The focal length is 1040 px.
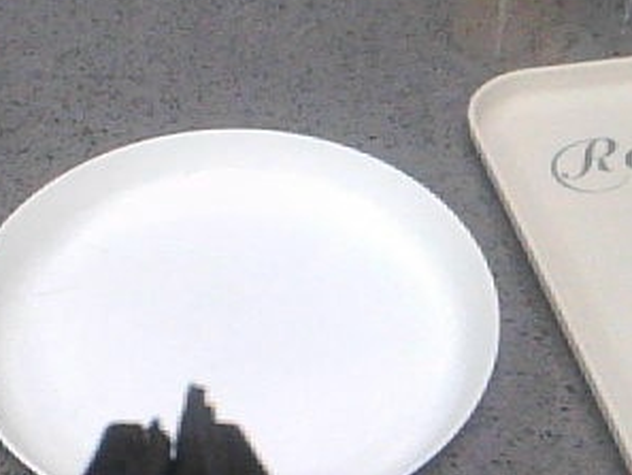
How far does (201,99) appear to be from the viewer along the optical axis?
48.1 cm

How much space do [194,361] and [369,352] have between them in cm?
6.1

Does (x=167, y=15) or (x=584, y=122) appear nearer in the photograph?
(x=584, y=122)

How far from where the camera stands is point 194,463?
0.110 m

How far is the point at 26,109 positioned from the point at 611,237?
258mm

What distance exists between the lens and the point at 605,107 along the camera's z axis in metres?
0.470

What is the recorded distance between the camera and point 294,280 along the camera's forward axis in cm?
39.7

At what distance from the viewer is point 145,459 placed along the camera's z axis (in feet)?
0.354

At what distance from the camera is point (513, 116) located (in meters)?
0.466

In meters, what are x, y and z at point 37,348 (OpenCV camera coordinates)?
(-0.100, 0.040, 0.365)

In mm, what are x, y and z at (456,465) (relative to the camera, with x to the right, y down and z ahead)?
(44, 72, 339)

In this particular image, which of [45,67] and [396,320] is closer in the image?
[396,320]

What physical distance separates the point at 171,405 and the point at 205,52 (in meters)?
0.215

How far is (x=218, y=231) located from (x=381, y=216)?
0.211 ft

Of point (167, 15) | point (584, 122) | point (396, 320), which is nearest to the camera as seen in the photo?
point (396, 320)

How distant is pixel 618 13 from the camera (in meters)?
0.529

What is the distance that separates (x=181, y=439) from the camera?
12.3cm

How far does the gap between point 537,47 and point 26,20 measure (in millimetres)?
252

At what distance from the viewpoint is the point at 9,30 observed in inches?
20.50

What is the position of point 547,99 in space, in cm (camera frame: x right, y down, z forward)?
(9.9, -6.0, 47.3)

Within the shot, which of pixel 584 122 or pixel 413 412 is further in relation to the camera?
pixel 584 122

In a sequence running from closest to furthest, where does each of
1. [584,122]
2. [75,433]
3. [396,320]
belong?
[75,433], [396,320], [584,122]

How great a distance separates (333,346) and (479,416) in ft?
0.182
